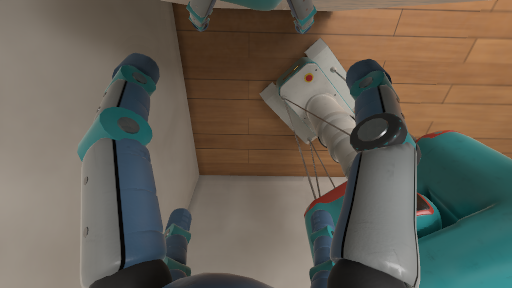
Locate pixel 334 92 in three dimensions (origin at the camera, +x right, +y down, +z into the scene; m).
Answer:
(0.414, -0.272, 1.077)

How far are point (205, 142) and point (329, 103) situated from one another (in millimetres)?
927

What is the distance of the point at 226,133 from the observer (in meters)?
1.475

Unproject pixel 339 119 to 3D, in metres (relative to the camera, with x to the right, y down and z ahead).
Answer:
(0.340, -0.100, 0.832)

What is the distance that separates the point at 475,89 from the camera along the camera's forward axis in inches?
51.80

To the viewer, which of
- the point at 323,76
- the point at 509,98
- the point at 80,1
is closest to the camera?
the point at 80,1

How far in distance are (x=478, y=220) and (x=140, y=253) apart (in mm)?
451

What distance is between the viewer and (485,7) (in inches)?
42.61

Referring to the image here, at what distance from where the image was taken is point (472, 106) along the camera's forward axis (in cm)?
137.7

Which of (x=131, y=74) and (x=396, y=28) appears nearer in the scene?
(x=131, y=74)

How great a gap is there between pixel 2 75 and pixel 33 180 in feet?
0.646

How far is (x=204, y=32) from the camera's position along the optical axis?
1.135 meters

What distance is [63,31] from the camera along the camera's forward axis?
46.1cm

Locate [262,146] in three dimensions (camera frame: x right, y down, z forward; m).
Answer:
(0.049, 0.019, 1.536)

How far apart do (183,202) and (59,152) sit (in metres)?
0.911

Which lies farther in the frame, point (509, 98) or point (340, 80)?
point (509, 98)

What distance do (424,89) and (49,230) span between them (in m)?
1.840

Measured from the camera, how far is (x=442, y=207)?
1.331ft

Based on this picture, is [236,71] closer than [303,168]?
Yes

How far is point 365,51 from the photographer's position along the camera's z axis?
119.2 cm

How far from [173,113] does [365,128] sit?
1163 millimetres

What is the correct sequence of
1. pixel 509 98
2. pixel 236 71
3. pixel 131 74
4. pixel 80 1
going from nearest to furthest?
pixel 131 74 → pixel 80 1 → pixel 236 71 → pixel 509 98

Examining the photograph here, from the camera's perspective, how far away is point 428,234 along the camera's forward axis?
36.1 centimetres
